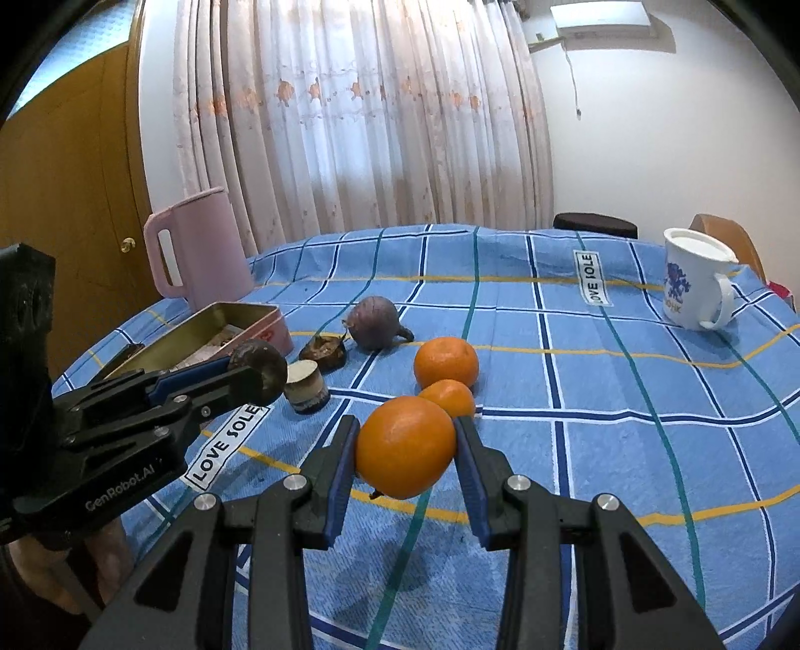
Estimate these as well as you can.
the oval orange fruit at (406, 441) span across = 33 mm
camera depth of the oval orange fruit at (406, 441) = 97 mm
